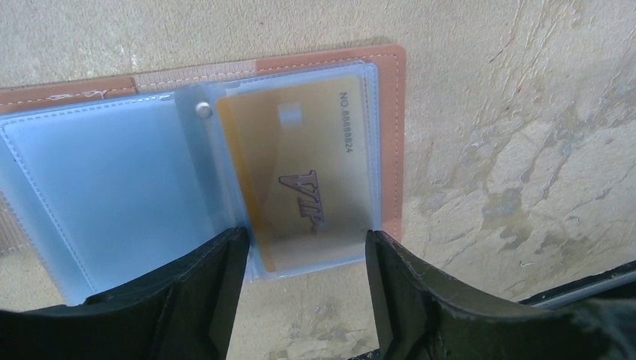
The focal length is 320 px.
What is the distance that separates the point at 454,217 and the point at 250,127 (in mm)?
120

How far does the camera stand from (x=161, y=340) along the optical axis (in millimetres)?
68

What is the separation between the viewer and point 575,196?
0.190 m

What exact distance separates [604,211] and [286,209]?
202mm

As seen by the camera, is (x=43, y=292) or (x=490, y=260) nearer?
(x=43, y=292)

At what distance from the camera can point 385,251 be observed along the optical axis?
0.363 feet

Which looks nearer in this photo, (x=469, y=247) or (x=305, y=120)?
(x=305, y=120)

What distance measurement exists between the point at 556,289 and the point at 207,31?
272 mm

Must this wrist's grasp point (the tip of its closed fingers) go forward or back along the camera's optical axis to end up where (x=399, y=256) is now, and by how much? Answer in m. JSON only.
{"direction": "back", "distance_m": 0.045}

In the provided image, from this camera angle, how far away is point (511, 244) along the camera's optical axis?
0.649 ft

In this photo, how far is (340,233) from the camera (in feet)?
0.532

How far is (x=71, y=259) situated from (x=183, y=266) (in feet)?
0.265

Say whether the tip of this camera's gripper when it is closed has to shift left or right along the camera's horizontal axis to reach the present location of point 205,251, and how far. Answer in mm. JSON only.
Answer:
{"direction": "left", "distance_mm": 31}

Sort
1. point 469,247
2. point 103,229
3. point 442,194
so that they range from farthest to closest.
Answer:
point 469,247 > point 442,194 > point 103,229

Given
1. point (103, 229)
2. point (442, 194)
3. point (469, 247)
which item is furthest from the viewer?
point (469, 247)

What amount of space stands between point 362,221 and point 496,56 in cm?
9.6

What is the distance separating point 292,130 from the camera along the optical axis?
0.438ft

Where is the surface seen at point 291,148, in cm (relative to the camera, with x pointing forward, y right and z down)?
(13.7, -1.3, -1.4)

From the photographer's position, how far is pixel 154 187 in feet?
0.430

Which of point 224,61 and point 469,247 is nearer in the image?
point 224,61

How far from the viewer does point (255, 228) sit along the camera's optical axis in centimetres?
15.0

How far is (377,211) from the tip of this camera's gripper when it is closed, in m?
0.039

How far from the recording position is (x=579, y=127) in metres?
0.168

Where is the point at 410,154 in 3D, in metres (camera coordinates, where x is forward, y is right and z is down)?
(0.155, 0.042, -0.013)

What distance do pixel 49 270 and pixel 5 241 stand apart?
0.065 ft

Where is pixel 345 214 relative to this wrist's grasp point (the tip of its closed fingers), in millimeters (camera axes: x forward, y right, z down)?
(10, 19, -9)

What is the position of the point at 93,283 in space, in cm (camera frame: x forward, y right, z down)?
(14.3, -10.2, 4.5)
